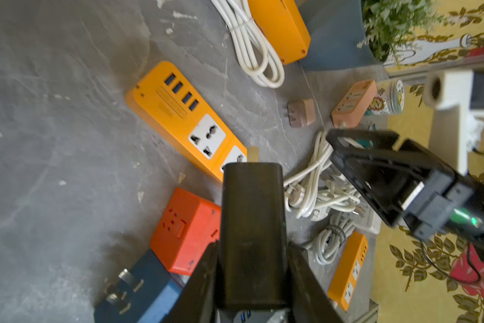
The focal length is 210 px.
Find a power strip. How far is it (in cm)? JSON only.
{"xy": [344, 283], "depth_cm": 45.3}
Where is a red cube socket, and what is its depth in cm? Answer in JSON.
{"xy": [188, 227], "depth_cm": 17.7}
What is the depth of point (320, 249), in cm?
37.6
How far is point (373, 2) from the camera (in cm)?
27.0
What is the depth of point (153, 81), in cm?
18.4
